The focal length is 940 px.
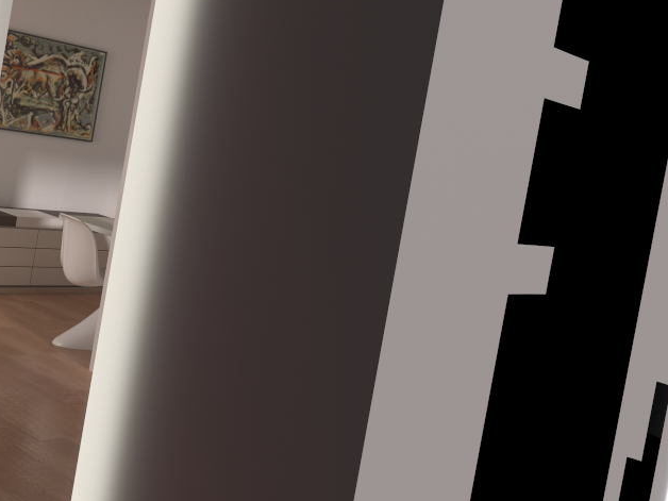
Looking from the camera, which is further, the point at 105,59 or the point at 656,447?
the point at 105,59

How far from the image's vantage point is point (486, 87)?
151cm

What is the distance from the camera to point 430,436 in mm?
1595

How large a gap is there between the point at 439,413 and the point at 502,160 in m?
0.44

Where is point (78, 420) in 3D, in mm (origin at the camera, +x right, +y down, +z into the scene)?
(-1273, 845, 4875)

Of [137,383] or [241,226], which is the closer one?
[241,226]

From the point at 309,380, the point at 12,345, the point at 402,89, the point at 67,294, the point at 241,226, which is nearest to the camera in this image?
the point at 402,89

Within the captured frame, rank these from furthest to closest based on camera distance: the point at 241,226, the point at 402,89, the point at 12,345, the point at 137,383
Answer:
the point at 12,345 > the point at 137,383 > the point at 241,226 > the point at 402,89

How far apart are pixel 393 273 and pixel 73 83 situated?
724cm

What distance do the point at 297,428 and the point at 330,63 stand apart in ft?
1.96

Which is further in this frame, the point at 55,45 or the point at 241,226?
the point at 55,45

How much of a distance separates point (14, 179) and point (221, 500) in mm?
6828

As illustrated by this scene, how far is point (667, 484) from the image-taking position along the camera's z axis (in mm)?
2490

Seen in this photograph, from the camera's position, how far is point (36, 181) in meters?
8.11

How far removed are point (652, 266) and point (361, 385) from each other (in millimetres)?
987

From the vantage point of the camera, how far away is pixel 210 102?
5.68 ft

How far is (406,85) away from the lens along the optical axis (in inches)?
56.2

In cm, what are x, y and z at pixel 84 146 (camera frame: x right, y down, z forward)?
(-218, -92, 837)

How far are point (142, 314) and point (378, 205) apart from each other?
60 cm

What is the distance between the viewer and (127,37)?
844 cm

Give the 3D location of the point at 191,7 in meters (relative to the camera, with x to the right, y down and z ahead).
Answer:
(-0.27, -0.46, 1.78)

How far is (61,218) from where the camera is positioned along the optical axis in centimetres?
678

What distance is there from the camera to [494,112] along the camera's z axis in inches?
60.8
